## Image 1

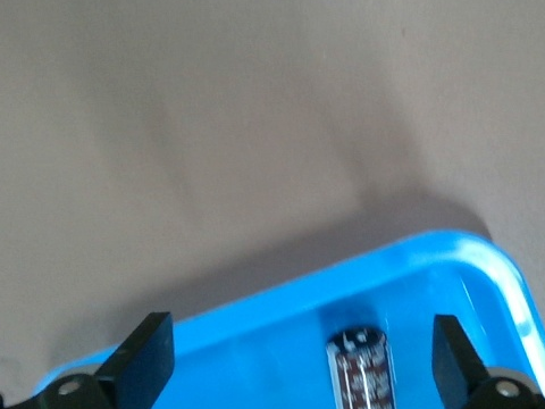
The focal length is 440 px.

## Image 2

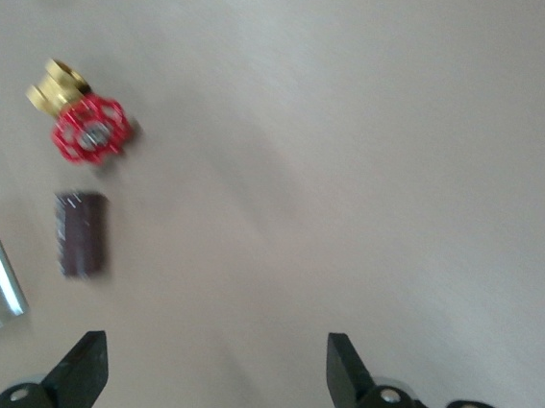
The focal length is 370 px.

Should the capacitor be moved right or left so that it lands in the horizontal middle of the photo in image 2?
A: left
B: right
B: right
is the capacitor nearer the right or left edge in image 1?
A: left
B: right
B: right
